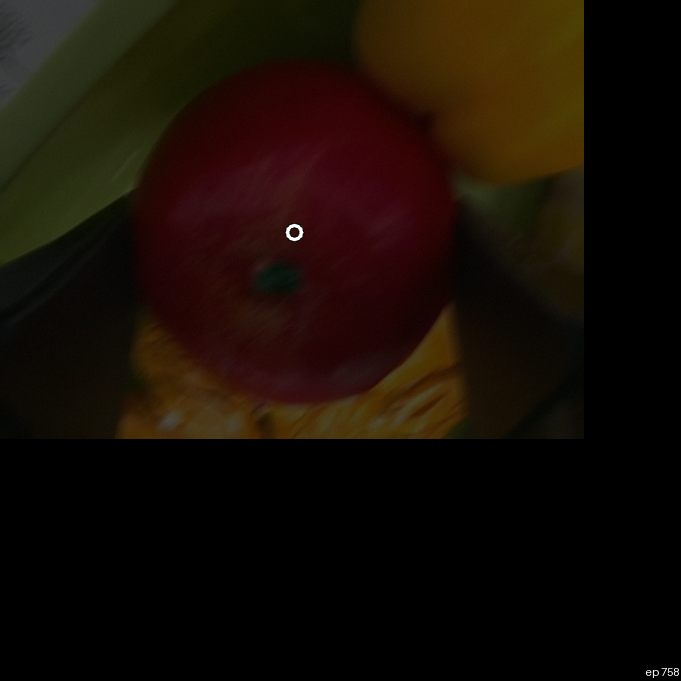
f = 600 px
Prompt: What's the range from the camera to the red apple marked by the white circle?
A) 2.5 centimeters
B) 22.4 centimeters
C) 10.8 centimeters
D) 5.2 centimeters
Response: C)

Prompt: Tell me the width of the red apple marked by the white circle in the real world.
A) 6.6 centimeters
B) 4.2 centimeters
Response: A)

